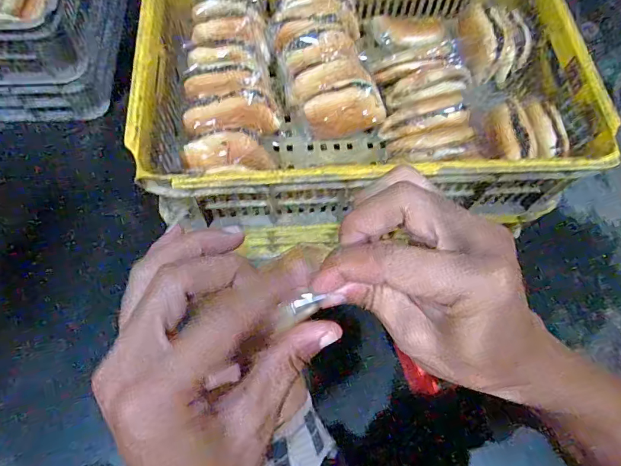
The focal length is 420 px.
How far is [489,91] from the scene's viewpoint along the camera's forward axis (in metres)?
0.705

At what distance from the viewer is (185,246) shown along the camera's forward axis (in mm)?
203

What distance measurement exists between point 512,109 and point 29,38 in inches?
34.84

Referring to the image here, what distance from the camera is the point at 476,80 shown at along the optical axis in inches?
27.91

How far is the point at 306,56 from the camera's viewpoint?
2.147ft

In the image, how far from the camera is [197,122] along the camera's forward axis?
1.939 ft

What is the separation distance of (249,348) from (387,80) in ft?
1.879

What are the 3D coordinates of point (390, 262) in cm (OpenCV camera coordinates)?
(3.5, 1.3, 18.6)

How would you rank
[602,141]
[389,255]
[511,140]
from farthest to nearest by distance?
[511,140], [602,141], [389,255]

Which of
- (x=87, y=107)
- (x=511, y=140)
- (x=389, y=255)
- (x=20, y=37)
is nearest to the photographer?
(x=389, y=255)

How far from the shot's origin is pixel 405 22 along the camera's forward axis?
0.722 metres

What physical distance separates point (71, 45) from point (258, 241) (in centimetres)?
62.4

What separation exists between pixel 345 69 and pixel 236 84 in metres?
0.171

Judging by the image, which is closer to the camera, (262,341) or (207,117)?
(262,341)

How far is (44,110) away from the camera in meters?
0.959

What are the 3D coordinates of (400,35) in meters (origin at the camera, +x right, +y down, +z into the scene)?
(0.151, -0.332, 0.691)

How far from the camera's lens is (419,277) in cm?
18.3

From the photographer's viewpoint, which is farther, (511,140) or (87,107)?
(87,107)

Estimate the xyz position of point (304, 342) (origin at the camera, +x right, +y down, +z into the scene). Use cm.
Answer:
(-0.3, 5.1, 20.0)

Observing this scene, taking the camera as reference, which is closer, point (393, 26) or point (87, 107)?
point (393, 26)

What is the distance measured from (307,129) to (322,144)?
3.6 cm

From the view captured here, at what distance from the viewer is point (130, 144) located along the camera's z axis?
48.9 cm

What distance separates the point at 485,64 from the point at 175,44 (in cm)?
51.3
